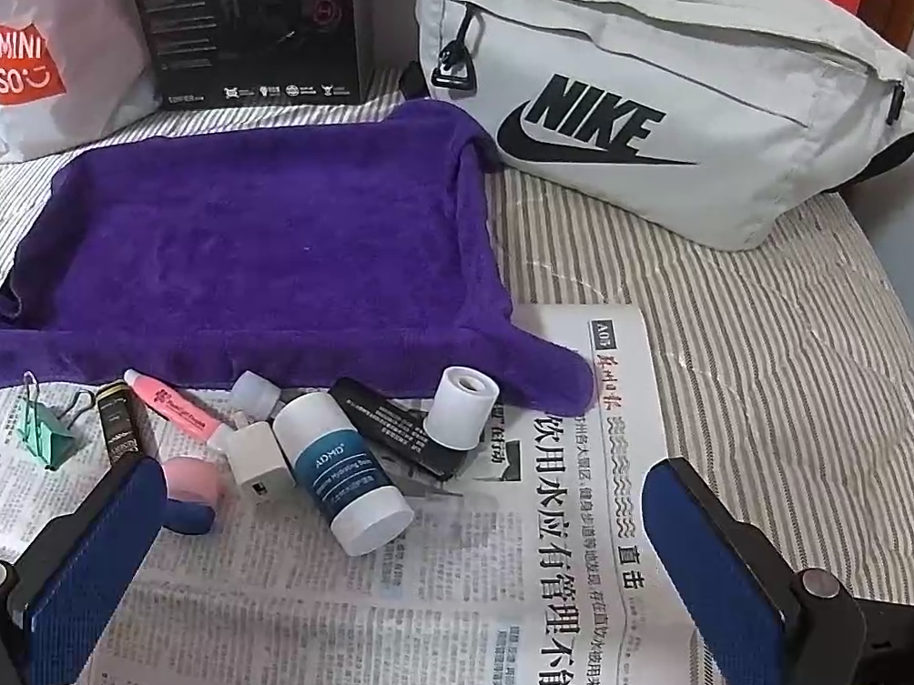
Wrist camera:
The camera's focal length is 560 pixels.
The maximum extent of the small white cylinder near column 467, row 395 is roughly 40 mm.
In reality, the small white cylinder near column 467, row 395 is 28 mm wide.
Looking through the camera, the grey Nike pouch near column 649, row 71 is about 322 mm away.
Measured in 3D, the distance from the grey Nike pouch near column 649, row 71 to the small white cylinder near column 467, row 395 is 243 mm.
